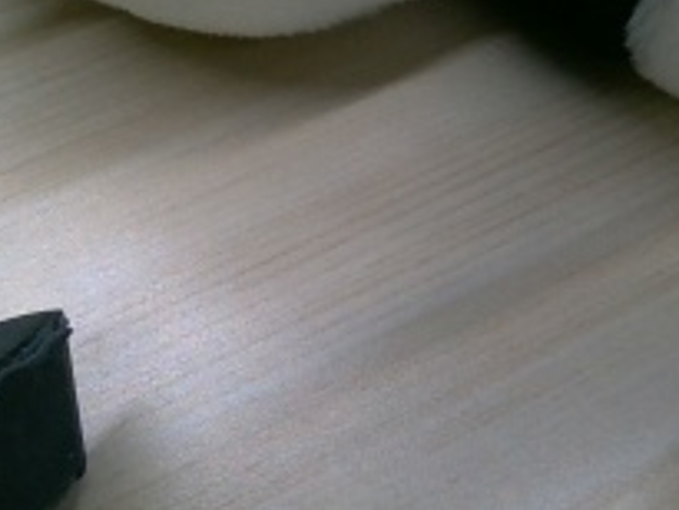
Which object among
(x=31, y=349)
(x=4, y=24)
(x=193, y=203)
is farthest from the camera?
(x=4, y=24)

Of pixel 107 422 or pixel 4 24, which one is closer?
pixel 107 422

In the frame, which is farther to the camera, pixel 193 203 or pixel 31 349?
pixel 193 203

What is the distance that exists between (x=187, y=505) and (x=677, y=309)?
0.08m

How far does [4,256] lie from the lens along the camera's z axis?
0.377 feet

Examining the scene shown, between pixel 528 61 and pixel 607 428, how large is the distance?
0.07m

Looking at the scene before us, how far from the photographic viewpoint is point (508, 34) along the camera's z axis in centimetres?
13.4

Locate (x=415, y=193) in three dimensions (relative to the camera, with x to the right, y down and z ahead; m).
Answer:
(0.013, -0.010, 0.118)

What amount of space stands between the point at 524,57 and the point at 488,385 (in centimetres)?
6.3

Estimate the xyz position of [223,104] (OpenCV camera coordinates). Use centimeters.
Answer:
(-2.0, -2.6, 12.8)

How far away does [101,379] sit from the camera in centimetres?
10.4

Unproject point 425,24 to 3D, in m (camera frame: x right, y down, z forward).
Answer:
(0.016, -0.042, 0.136)

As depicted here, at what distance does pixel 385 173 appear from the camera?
12.0 centimetres

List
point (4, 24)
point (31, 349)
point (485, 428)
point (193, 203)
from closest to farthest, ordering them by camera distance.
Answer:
point (31, 349) → point (485, 428) → point (193, 203) → point (4, 24)

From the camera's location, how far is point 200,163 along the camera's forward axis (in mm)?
122

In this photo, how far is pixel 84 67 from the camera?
13.3cm

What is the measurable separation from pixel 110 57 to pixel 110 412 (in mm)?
67

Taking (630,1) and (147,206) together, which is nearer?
(630,1)

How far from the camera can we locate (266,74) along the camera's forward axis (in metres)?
0.13

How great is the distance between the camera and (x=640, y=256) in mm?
111

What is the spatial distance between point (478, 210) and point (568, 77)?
3.3 centimetres

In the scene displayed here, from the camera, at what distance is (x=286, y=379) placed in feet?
0.34
